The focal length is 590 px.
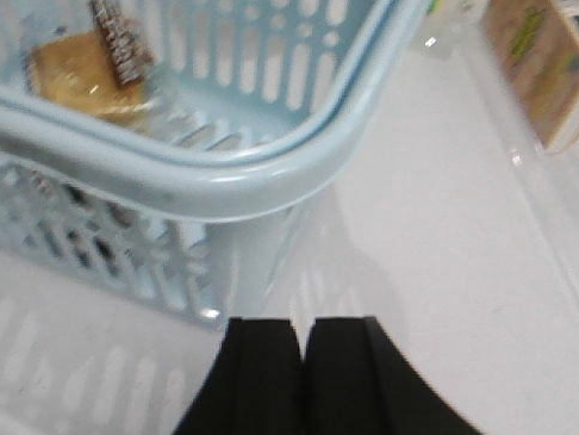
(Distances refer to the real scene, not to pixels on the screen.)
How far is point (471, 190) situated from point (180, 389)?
9.77 inches

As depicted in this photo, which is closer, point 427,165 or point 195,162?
point 195,162

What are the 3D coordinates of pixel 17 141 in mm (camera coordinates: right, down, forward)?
(-90, -25, 196)

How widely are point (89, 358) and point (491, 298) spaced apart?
0.251 meters

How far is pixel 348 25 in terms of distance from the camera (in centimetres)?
36.0

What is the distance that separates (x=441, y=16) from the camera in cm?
54.8

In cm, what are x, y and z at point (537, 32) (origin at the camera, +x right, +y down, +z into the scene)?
(18.7, -13.9, 44.0)

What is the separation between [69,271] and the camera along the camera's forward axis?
0.360 m

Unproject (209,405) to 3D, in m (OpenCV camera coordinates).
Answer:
(-0.012, 0.028, 0.088)

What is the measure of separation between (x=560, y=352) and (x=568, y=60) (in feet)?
0.650

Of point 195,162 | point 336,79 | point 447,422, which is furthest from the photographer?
point 336,79

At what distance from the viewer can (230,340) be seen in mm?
106

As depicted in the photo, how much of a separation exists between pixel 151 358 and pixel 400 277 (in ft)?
0.540

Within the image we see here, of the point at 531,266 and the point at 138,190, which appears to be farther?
the point at 531,266

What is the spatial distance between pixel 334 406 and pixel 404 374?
1.3cm

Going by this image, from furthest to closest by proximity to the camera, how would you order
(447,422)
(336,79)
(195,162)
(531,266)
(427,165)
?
(427,165) > (531,266) > (336,79) > (195,162) > (447,422)

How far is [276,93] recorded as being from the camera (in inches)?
16.90

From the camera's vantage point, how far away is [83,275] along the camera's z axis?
0.357 metres

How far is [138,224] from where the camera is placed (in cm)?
26.3

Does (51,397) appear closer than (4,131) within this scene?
No

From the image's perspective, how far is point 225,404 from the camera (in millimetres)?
88

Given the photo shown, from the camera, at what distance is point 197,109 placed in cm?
45.4

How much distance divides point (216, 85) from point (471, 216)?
21.1 centimetres
